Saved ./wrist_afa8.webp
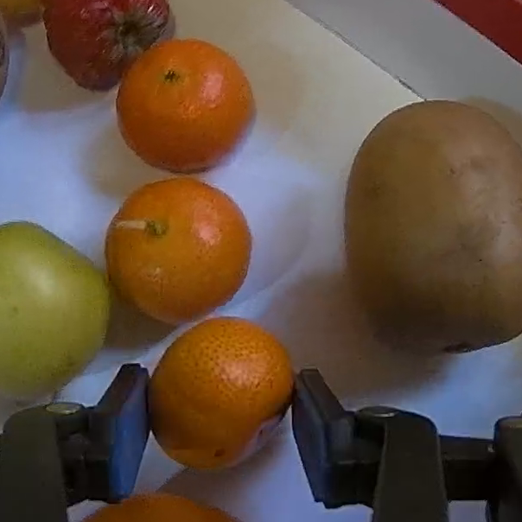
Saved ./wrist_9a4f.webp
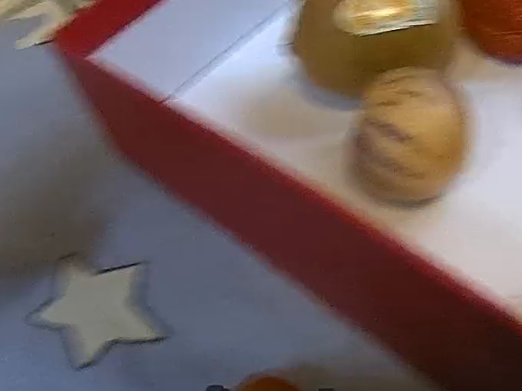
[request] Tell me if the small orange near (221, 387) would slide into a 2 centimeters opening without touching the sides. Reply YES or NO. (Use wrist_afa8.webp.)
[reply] NO.
